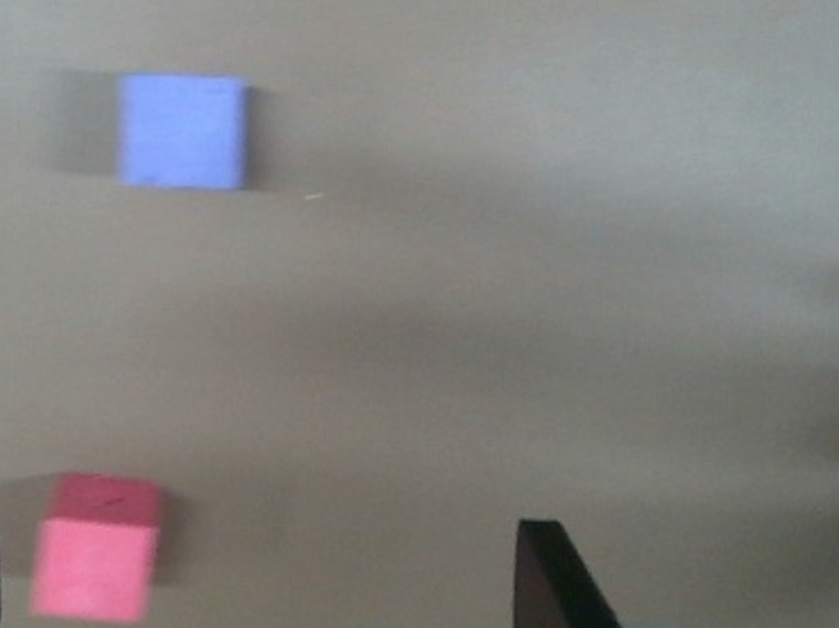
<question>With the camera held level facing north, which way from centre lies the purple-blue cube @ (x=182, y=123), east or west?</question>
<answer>West</answer>
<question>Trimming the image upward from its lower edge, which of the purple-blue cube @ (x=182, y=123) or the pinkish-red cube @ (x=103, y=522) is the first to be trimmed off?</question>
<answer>The pinkish-red cube</answer>
